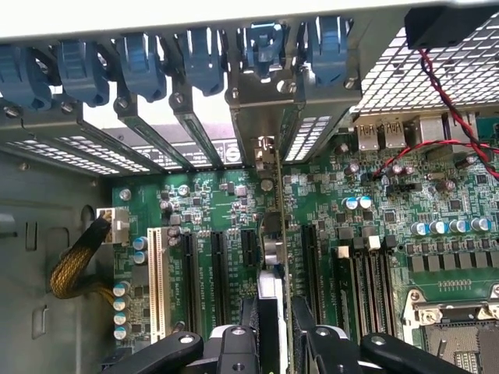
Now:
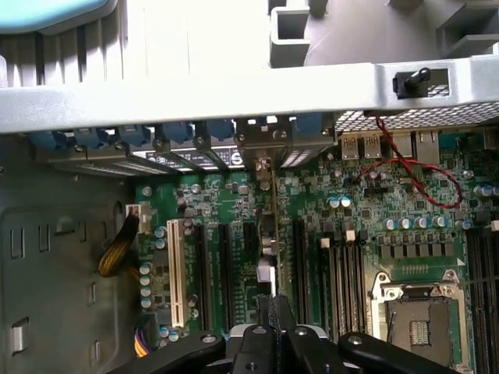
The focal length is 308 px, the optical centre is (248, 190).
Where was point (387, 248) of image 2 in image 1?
[419, 258]
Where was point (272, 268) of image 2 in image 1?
[278, 281]
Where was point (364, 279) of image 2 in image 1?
[393, 298]
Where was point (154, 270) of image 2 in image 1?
[132, 291]
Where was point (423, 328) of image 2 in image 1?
[472, 361]
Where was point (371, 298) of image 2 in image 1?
[403, 323]
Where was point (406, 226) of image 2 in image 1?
[441, 231]
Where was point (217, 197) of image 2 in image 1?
[209, 200]
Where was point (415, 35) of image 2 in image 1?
hidden
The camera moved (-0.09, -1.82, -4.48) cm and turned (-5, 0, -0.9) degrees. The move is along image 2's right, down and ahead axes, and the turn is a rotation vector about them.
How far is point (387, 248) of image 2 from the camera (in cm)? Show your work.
Match in image 1: (419, 258)
Lens distortion: small
Corrected for the turn = (419, 258) rotated by (5, 0, 0.9) degrees = (415, 233)
Parallax in x = 415 - 387 = 28 px
Pixels from centre = 415 - 248 = 167 px
Depth = (focal length * move right - pixels from centre * move ahead) / parallax = (308 * (-0.09) - 167 * (-4.48)) / 28 = (-27.72 - (-748.16)) / 28 = 720.44 / 28 = 25.7 cm
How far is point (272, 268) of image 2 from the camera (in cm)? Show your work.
Match in image 1: (278, 281)
Lens distortion: small
Corrected for the turn = (278, 281) rotated by (5, 0, 0.9) degrees = (276, 253)
Parallax in y = 253 - 268 = -15 px
Pixels from centre = 253 - 190 = 63 px
Depth = (focal length * move down - pixels from centre * move ahead) / parallax = (308 * (-1.82) - 63 * (-4.48)) / (-15) = (-560.56 - (-282.24)) / (-15) = -278.32 / (-15) = 18.6 cm
